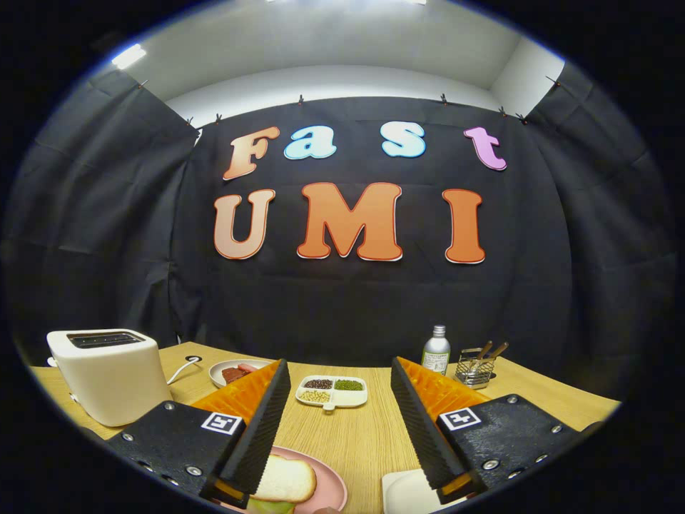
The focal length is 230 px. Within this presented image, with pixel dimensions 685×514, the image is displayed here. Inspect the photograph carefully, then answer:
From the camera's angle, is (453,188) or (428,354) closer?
(428,354)

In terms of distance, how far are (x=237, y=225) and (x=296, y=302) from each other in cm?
45.8

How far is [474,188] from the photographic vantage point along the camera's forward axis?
2.698ft

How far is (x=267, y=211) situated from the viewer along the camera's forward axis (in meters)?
0.901

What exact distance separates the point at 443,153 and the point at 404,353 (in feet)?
3.090

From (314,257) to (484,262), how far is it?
62.2 centimetres

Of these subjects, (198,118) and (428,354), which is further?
(198,118)

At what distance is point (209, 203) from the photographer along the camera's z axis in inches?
38.62

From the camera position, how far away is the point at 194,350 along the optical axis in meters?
0.590

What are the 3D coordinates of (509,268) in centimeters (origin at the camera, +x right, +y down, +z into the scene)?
(63.1, 4.3, 72.7)

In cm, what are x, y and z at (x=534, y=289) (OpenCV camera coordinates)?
(75.4, 13.5, 68.2)

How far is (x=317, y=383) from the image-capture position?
45.2 centimetres

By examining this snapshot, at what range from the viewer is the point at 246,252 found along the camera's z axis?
88.3cm

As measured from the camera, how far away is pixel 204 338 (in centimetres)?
89.5

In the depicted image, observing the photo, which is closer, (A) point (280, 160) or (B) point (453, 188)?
(B) point (453, 188)

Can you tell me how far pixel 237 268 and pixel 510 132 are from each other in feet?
5.367

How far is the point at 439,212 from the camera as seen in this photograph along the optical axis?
806mm
